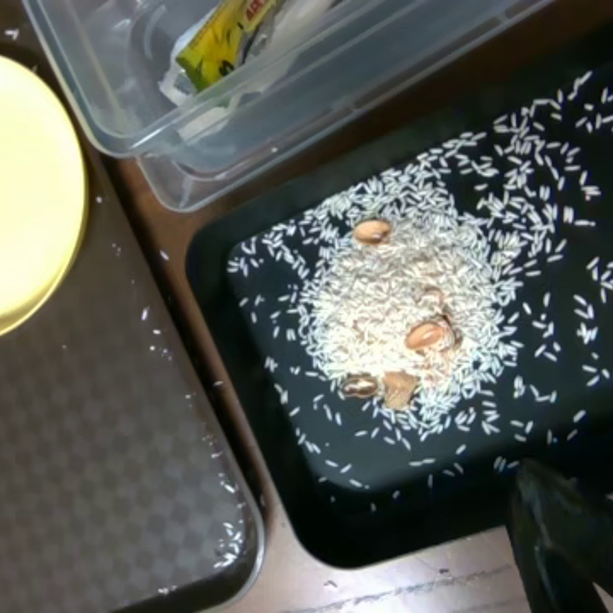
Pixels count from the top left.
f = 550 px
Prompt: Distance from the jaw tips to the brown tray at pixel (114, 525) along the approach axis?
(a) 260 mm (b) 368 mm (c) 183 mm (d) 523 mm
Response: (c)

Prompt: For the brown tray at pixel (114, 525), give the up-or-down offset from the gripper's boresight in the wrist image.
(a) 197 mm up (b) 197 mm down
Response: (b)

Prompt: For alignment with the brown tray at pixel (114, 525), is a left correction of the hand required?
(a) Yes (b) No
Response: (a)

